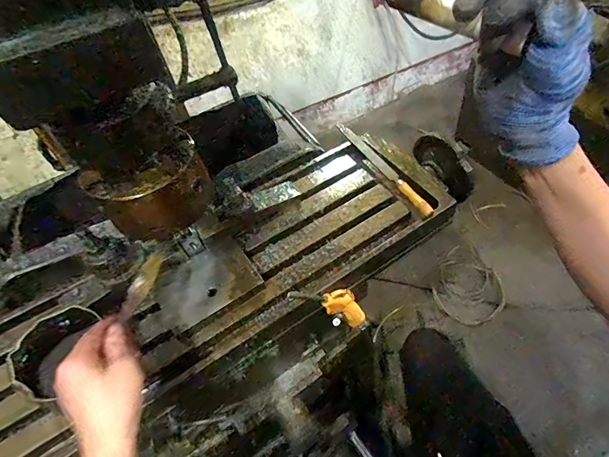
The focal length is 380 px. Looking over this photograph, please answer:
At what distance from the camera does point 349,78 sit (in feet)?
6.52

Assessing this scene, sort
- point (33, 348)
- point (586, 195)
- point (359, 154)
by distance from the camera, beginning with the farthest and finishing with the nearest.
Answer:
point (359, 154), point (33, 348), point (586, 195)

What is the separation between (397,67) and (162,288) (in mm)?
1897

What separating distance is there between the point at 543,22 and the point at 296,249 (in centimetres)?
44.8

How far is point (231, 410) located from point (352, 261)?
0.31 metres

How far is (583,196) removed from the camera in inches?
11.02

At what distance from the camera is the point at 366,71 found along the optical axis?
2006mm

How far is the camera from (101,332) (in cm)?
40.6

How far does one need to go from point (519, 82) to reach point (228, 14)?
1534 mm

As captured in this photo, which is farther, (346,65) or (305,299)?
(346,65)

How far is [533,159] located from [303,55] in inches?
66.53

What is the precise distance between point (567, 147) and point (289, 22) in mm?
1623

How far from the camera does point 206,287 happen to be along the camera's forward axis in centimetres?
55.3

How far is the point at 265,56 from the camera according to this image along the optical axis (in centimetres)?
167.6

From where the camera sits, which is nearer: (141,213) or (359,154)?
(141,213)

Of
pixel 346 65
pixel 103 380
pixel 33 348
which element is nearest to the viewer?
pixel 103 380

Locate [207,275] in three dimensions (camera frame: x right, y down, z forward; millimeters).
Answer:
(-134, 65, 564)

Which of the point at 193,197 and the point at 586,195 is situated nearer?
the point at 586,195

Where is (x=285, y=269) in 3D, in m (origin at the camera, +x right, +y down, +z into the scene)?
(-0.026, 0.059, 0.574)

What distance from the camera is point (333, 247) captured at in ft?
1.91

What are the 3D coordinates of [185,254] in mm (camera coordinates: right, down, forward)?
(-166, 35, 576)

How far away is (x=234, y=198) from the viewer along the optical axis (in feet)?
1.93

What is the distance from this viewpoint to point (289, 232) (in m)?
0.61
